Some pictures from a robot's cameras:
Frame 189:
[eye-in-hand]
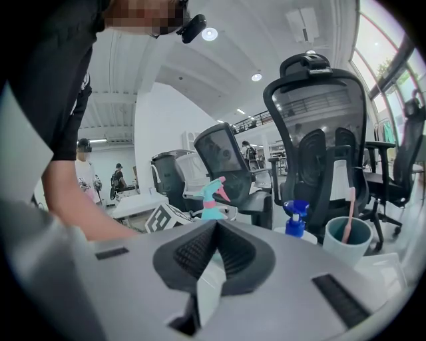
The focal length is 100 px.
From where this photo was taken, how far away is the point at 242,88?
about 450.2cm
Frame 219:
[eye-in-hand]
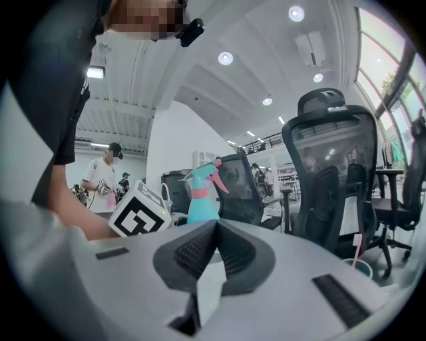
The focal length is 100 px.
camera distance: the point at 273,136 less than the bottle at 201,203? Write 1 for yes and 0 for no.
0
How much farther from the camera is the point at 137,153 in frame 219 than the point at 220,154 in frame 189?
276.6cm
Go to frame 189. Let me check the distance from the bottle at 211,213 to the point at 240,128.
about 639.7cm
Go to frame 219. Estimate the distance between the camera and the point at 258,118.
about 519.6cm
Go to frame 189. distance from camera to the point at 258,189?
about 90.4cm
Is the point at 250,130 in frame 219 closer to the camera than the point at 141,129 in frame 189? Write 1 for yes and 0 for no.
0
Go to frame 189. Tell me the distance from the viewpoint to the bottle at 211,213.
about 24.3cm
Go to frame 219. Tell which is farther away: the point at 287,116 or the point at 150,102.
the point at 287,116
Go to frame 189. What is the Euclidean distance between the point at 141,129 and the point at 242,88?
about 554.9cm
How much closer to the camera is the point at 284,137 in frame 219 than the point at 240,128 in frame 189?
545.7cm
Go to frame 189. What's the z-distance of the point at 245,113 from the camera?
about 540.6cm
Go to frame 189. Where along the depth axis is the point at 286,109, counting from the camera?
about 33.9cm
